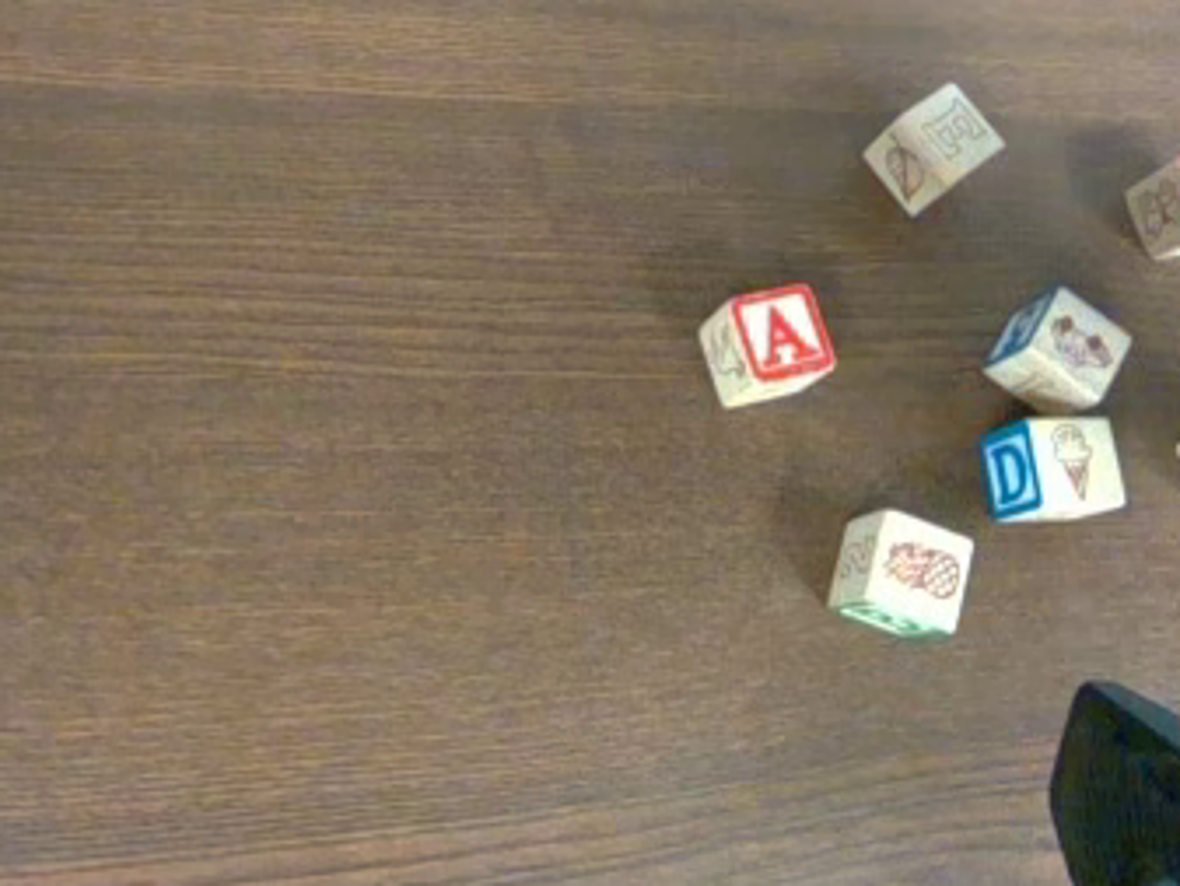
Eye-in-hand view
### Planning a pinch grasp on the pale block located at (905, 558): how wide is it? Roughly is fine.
0.04 m.

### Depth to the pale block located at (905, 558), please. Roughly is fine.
0.35 m.

